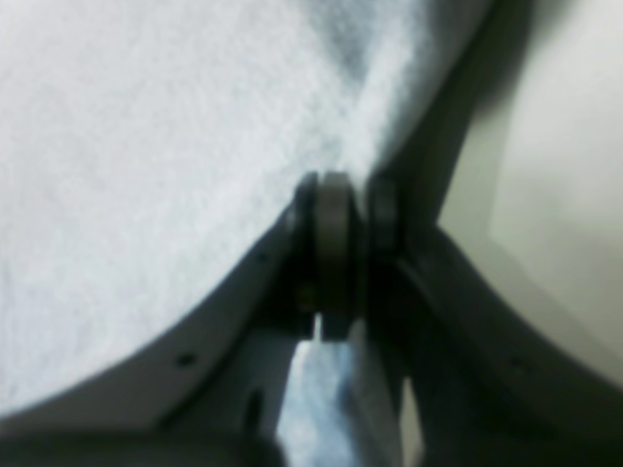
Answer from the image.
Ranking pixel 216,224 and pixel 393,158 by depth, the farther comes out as pixel 216,224.
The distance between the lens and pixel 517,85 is 0.09 m.
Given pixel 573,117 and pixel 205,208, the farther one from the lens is pixel 205,208.
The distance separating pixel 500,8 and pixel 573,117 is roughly 0.04 m.
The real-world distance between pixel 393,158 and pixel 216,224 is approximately 0.09 m.
